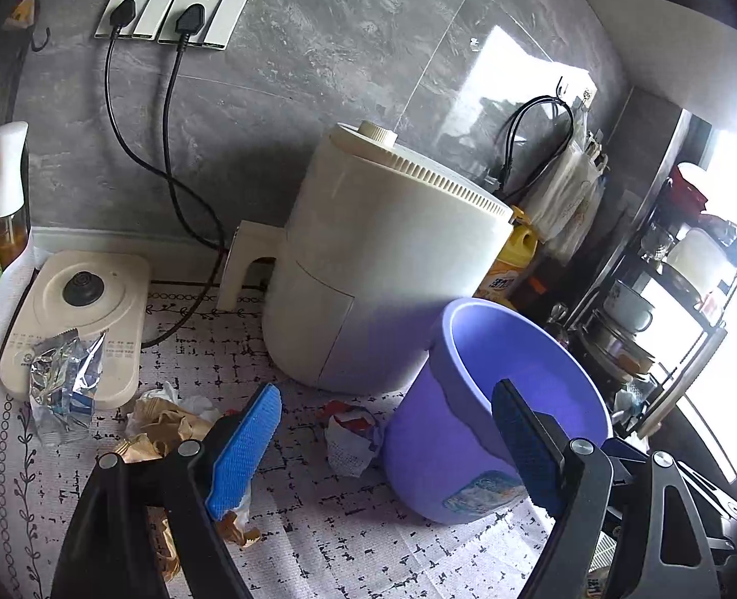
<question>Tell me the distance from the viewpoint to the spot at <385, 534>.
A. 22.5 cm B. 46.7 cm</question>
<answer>A. 22.5 cm</answer>
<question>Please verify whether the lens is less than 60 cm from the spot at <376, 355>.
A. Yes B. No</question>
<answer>A. Yes</answer>
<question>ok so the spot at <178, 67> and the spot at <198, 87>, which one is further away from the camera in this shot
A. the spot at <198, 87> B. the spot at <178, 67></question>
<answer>A. the spot at <198, 87></answer>
